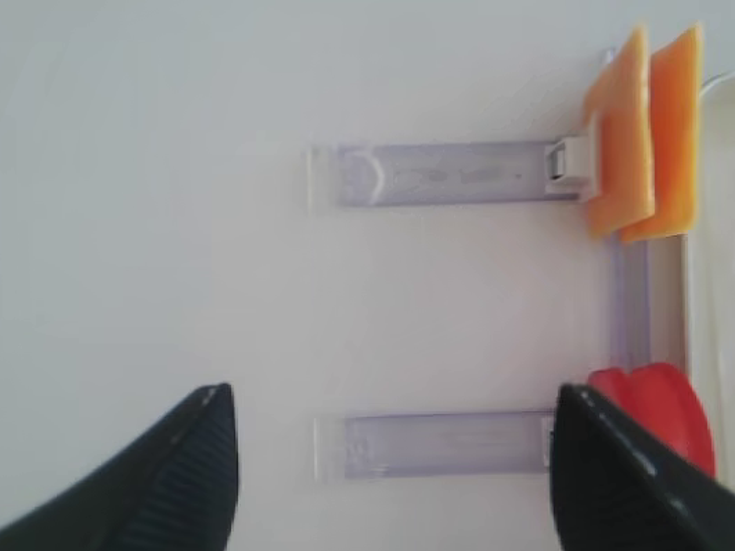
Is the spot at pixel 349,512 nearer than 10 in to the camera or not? No.
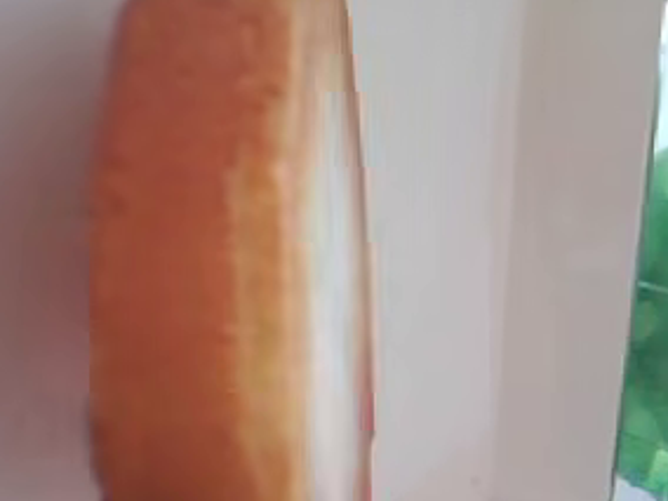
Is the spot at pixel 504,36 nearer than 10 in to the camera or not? Yes.
